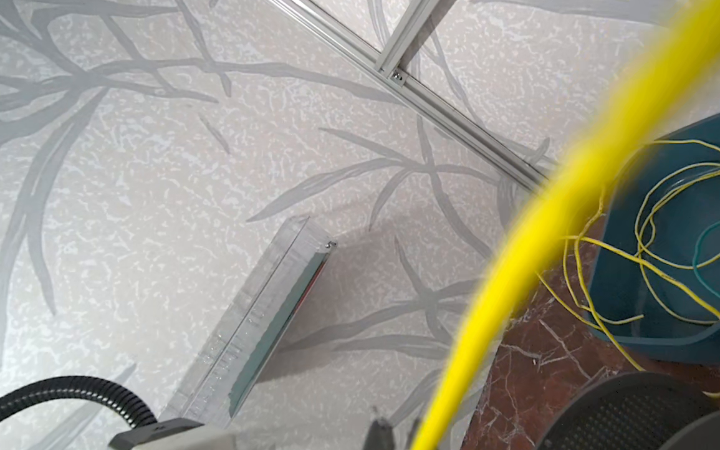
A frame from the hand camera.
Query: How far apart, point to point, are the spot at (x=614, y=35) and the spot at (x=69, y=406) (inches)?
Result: 32.5 in
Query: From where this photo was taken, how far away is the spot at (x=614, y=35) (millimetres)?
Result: 471 mm
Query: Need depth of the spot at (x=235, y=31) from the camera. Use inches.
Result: 27.9 in
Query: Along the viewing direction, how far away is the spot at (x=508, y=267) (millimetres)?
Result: 60 mm
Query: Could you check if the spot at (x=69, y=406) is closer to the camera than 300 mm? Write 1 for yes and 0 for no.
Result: 0
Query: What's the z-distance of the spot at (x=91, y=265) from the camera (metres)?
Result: 0.628 m
